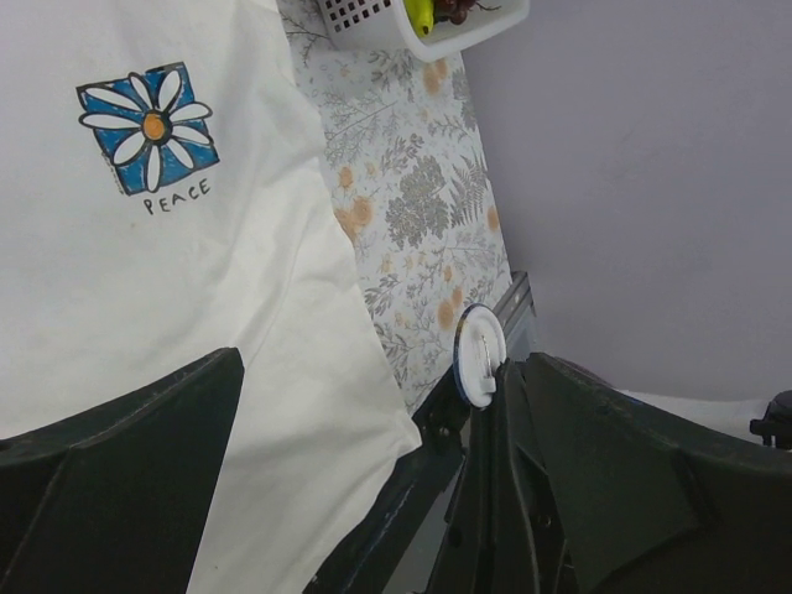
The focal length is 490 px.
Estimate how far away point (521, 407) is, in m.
0.211
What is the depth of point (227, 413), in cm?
13.9
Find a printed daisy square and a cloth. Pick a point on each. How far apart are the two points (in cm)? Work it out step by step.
Printed daisy square: at (146, 120), depth ≈ 31.6 cm
Cloth: at (171, 234), depth ≈ 32.9 cm
Offset in the image plane ≈ 7.4 cm
Depth offset = 32.9 - 31.6 = 1.3 cm
Distance = √(offset in the image plane² + depth offset²) = √(7.4² + 1.3²) = 7.5 cm
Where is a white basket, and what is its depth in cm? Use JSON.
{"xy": [359, 24], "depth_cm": 42.5}
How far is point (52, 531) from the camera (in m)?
0.066
